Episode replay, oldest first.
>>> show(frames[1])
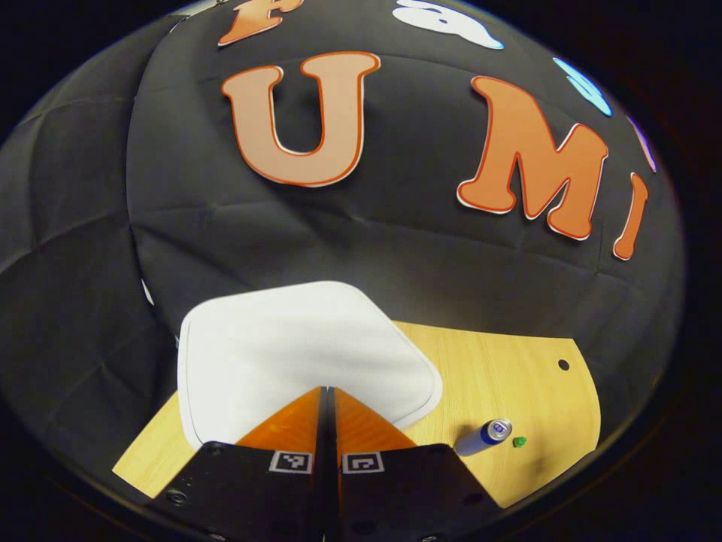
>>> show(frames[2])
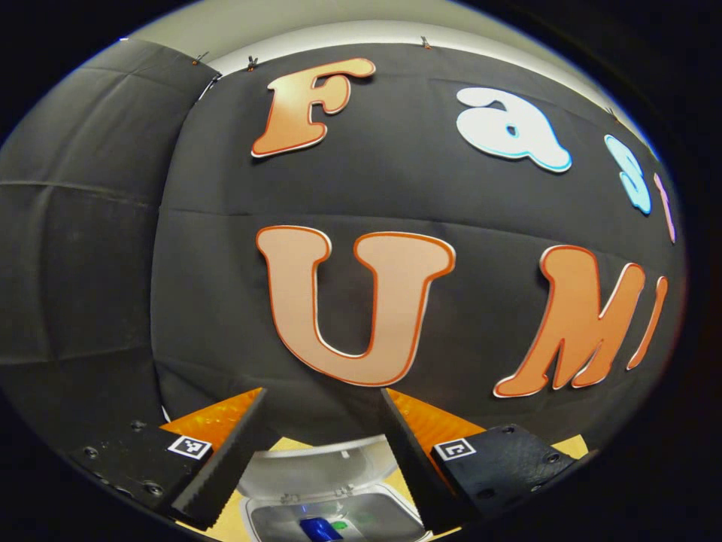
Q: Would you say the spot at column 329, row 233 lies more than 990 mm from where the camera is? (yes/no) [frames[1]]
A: no
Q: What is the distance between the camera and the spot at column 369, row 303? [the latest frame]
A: Depth: 402 mm.
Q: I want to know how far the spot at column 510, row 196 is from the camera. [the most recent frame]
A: 348 mm from the camera.
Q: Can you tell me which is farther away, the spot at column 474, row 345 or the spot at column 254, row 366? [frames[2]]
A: My answer is the spot at column 254, row 366.
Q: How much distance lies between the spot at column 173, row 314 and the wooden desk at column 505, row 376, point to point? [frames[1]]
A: It's about 1066 mm.
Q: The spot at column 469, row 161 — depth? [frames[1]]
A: Depth: 368 mm.
